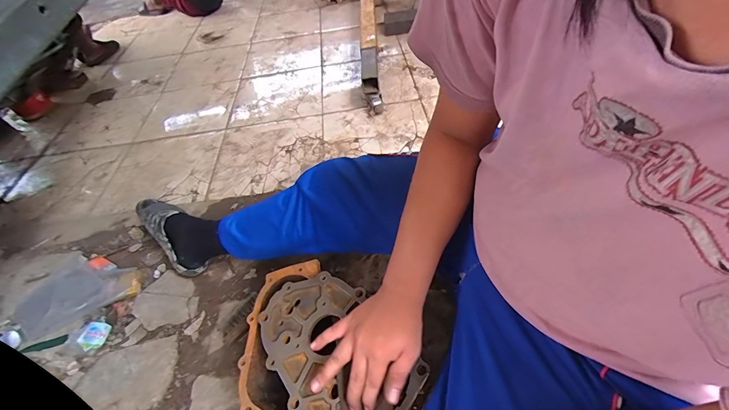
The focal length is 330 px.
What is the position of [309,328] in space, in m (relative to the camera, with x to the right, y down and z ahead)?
(-0.089, 0.198, 0.527)

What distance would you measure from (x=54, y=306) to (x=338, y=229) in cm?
78.7

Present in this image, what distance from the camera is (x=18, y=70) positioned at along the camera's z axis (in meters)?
0.747

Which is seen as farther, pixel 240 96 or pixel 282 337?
pixel 240 96

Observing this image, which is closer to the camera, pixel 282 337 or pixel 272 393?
pixel 282 337

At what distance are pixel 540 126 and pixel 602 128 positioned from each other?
0.063m

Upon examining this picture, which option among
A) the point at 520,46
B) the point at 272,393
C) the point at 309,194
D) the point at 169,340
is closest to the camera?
the point at 520,46

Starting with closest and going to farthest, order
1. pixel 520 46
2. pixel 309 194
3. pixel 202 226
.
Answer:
pixel 520 46
pixel 309 194
pixel 202 226

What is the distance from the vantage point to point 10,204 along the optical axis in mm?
1104

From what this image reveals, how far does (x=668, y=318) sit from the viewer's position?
0.656 feet

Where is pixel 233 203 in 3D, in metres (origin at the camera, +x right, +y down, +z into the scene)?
(-0.430, -0.006, 1.081)

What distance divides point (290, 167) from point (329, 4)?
1545 mm

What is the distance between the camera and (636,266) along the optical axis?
0.213 m

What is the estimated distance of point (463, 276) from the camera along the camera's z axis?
46.9cm

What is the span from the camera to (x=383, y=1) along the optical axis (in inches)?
82.53

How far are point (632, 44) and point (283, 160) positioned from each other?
3.730 feet

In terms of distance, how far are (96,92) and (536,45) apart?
2.029 metres

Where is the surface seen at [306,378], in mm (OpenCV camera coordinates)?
(-86, 256, 486)

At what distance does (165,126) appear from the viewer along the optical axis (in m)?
1.400

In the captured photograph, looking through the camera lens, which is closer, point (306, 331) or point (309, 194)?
point (306, 331)

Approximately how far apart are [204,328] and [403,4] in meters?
2.060

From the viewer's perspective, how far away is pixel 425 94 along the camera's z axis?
54.38 inches

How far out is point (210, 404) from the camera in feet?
2.276
